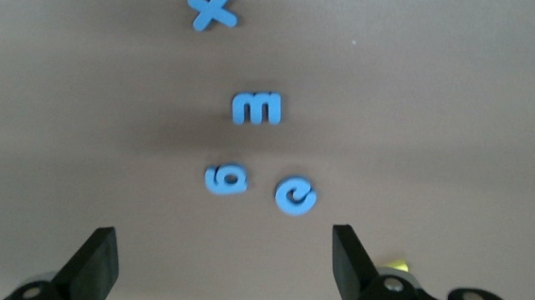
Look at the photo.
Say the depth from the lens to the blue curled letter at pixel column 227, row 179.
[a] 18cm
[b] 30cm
b
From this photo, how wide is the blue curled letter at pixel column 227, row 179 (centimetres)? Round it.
3cm.
